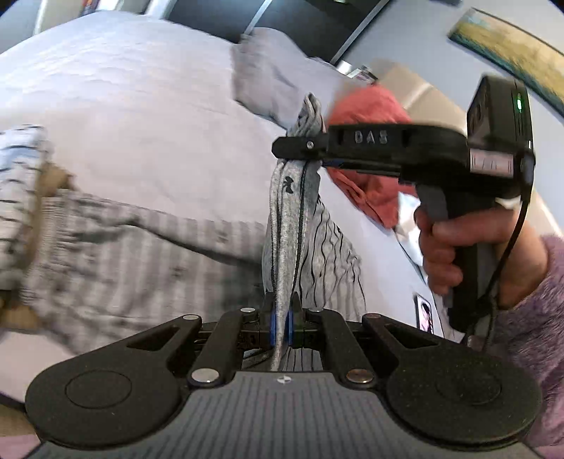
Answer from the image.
I need the depth offset of the spot at pixel (206, 14) relative to the spot at pixel (87, 227), please. Roughly is fine. Answer in a sentence.
I'd say 1398 millimetres.

Depth of the spot at pixel (163, 195) from the viewer? Roughly is fine. Answer in a sentence.
The camera is 383 millimetres from the spot at pixel (163, 195).

Which has more distance from the camera: the spot at pixel (318, 26) or the spot at pixel (381, 227)? Answer in a sentence.
The spot at pixel (318, 26) is further.

How far is the spot at pixel (128, 343) located from the spot at pixel (206, 14)? Roughly is fine. Answer in a sentence.
The distance is about 2605 millimetres.

